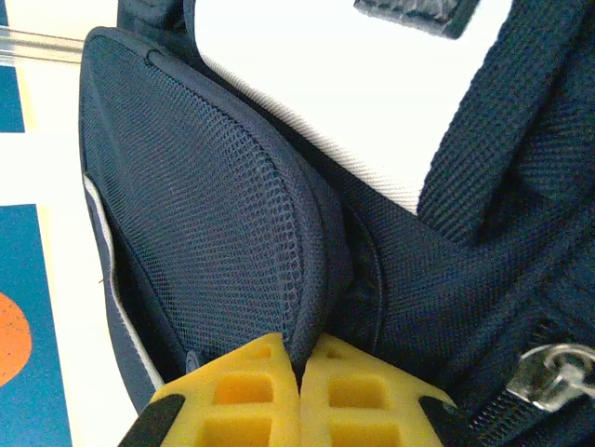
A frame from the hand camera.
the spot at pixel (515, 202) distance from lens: 0.07 m
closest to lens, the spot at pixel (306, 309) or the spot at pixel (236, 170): the spot at pixel (306, 309)
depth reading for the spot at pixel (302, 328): 0.08 m
